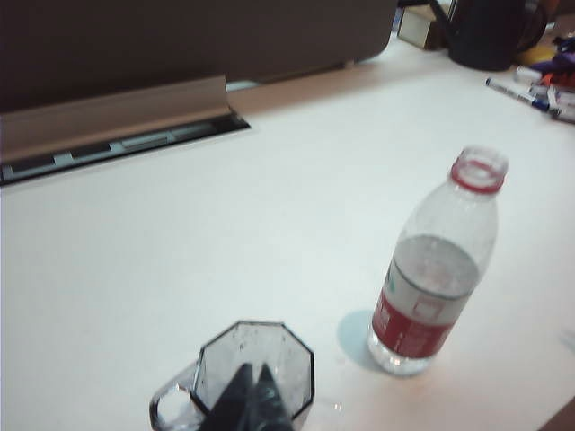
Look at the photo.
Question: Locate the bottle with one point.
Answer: (431, 288)

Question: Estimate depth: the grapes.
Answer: grapes not visible

